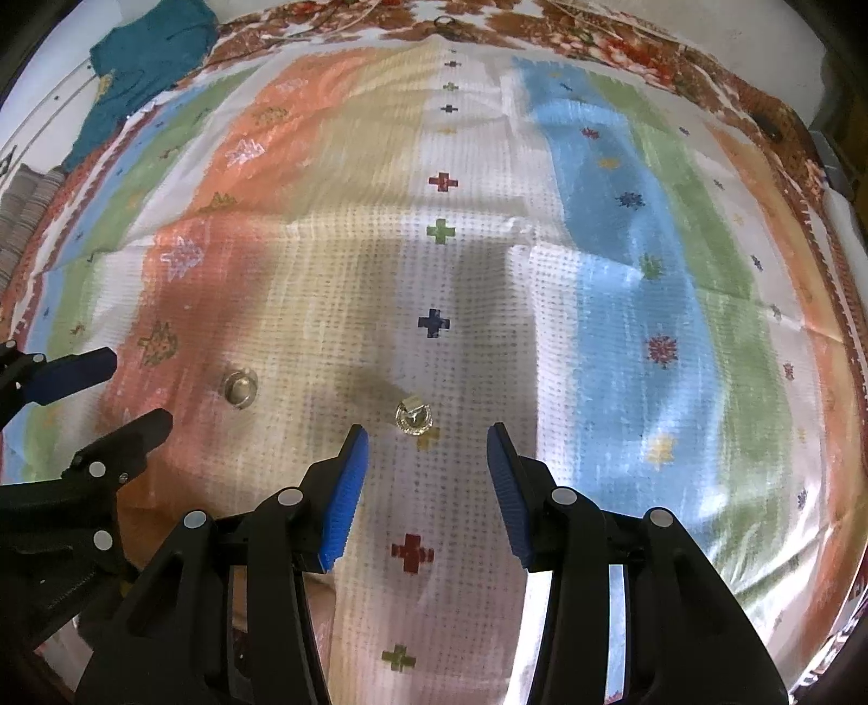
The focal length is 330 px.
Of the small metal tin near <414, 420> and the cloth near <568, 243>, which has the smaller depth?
small metal tin

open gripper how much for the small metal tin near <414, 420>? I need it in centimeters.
1.9

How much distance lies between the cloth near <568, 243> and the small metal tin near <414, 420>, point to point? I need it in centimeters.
13.8

